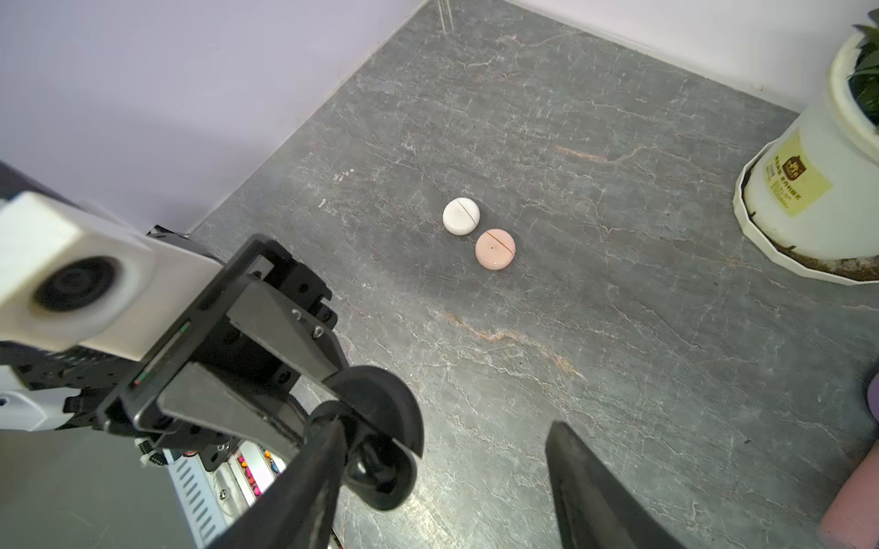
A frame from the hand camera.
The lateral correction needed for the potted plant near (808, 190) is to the right.
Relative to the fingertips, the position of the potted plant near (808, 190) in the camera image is higher.
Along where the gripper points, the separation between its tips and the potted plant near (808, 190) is 8in.
